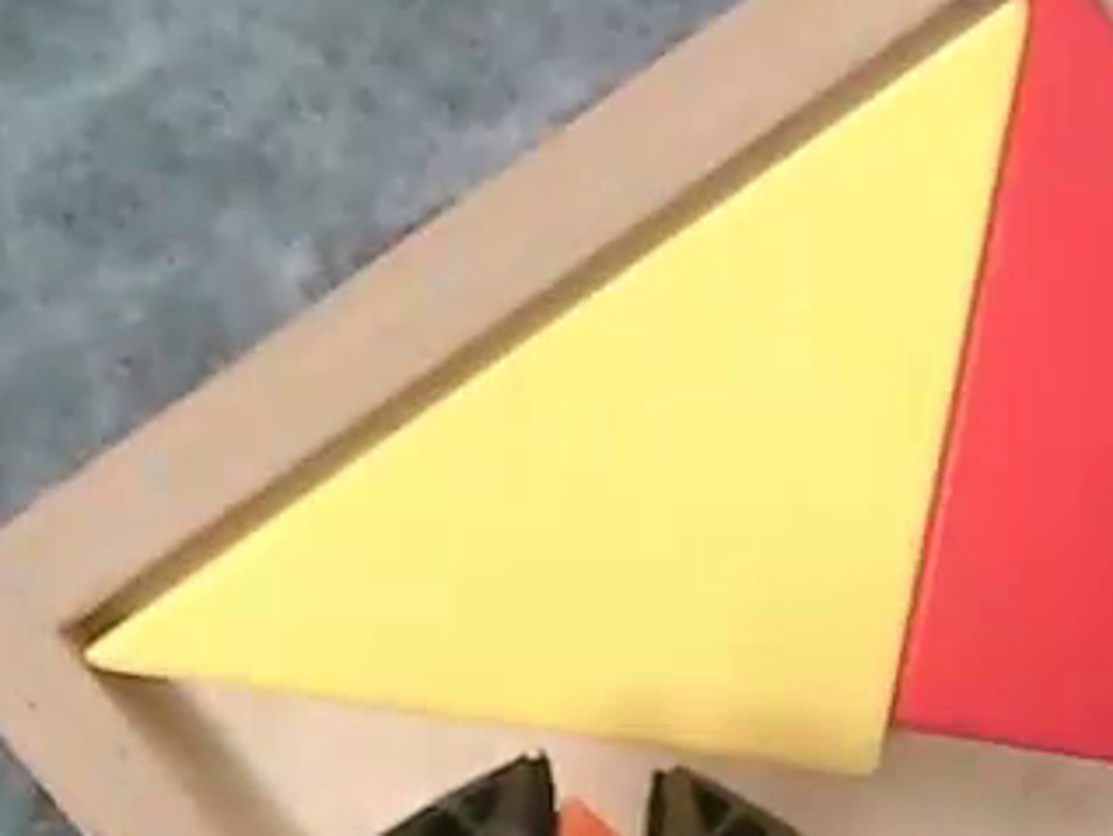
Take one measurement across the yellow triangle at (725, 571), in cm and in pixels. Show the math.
Actual size ≈ 4.8 cm
Opposite edges: (550, 324), (863, 767)
Size in pixels = √((863 - 550)² + (767 - 324)²) = 542 px
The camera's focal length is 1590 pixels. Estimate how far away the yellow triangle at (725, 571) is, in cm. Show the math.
Distance = focal length · actual size / size in pixels = 1590 · 4.8 / 542 = 14.1 cm
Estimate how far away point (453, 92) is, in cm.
13.6
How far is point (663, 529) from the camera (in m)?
0.138
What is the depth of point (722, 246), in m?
0.134
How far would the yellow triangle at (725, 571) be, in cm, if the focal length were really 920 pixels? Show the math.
Distance = focal length · actual size / size in pixels = 920 · 4.8 / 542 = 8.1 cm
